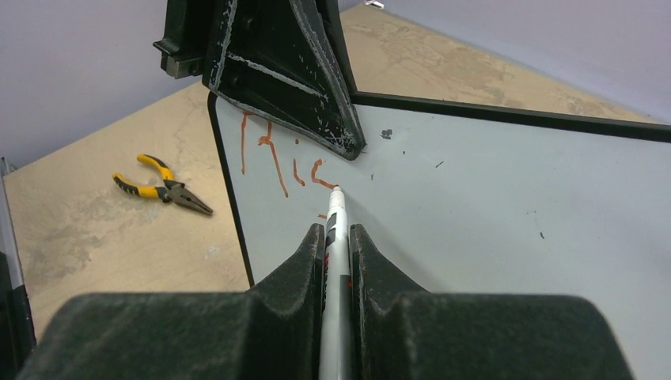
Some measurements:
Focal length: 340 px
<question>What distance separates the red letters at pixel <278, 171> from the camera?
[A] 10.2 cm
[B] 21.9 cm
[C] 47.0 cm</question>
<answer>B</answer>
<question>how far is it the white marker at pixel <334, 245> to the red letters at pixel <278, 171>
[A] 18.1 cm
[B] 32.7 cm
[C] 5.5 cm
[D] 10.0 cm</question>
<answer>D</answer>
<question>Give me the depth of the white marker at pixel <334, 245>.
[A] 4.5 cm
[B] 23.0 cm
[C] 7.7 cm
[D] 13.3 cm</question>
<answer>D</answer>
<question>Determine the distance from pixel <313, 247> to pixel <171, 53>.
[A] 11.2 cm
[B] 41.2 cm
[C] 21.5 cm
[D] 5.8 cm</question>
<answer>A</answer>
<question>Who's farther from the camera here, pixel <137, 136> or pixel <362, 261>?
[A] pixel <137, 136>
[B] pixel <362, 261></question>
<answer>A</answer>
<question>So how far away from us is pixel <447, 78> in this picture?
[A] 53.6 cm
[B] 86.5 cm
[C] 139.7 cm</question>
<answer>A</answer>
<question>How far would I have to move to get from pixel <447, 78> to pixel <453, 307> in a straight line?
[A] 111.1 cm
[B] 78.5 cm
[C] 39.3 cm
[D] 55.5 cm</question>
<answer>D</answer>
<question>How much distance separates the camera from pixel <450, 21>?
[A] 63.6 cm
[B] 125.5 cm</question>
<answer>A</answer>
